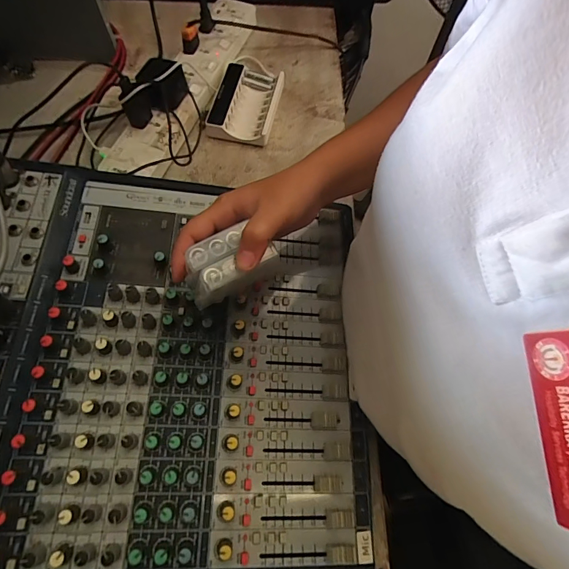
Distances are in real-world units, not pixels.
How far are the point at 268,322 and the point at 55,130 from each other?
0.396 metres

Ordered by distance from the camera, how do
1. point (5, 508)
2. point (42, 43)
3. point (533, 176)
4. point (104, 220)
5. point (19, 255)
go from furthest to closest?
point (42, 43), point (104, 220), point (19, 255), point (5, 508), point (533, 176)

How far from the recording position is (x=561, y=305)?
0.140 meters

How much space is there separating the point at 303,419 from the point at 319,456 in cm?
3.3

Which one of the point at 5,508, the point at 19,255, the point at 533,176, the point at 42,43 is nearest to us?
the point at 533,176

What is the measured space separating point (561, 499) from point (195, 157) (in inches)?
18.92

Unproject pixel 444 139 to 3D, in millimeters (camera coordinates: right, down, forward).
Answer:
(75, -68, 175)

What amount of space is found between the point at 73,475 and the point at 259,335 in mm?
180

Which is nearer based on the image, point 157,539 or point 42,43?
point 157,539

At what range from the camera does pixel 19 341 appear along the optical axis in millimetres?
314

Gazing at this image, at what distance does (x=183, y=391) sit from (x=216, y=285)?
0.408 feet

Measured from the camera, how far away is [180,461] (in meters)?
0.309

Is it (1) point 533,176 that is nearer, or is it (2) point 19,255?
(1) point 533,176

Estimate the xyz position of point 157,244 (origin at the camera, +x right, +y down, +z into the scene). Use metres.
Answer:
(-0.128, -0.040, 0.375)

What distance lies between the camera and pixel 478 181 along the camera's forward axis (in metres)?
0.166

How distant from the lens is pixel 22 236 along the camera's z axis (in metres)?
0.340

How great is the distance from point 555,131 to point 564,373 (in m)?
0.092

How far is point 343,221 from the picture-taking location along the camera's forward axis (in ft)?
1.368

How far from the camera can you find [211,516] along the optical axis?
0.299 m

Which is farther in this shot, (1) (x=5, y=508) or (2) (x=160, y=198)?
(2) (x=160, y=198)

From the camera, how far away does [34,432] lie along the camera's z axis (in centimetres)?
29.8

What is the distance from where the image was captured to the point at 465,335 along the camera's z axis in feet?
0.553

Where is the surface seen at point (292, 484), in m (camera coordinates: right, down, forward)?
(0.007, 0.166, 0.318)
